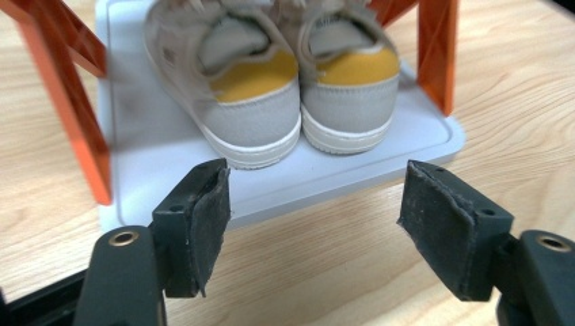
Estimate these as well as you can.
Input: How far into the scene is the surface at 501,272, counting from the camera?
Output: 0.066 m
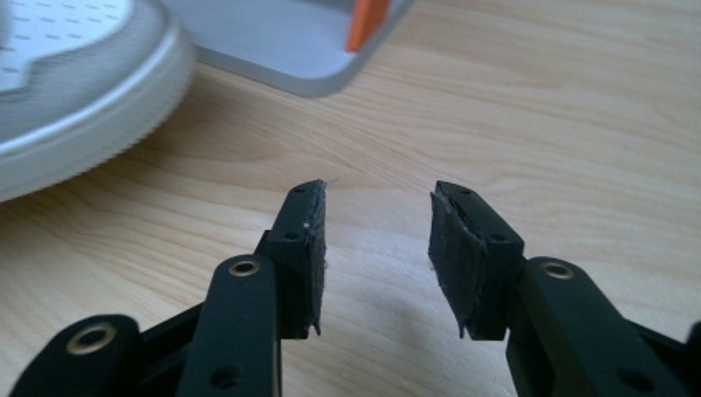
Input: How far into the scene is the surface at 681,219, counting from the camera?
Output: 0.145 m
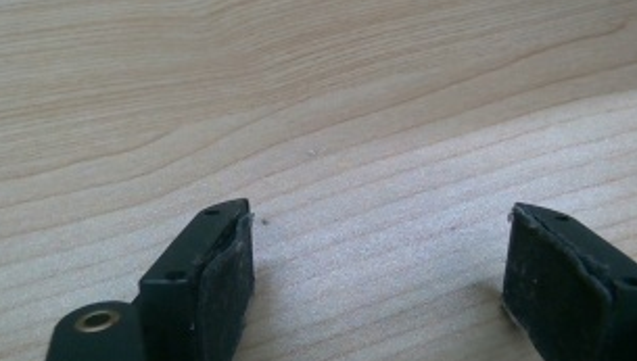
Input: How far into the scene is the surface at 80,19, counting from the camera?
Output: 0.164 m
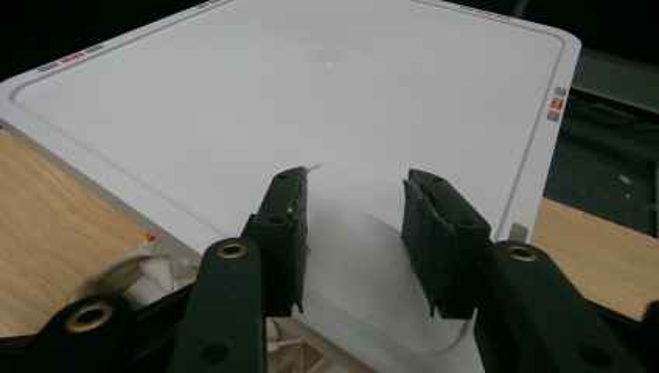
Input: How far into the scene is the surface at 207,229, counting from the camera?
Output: 0.111 m
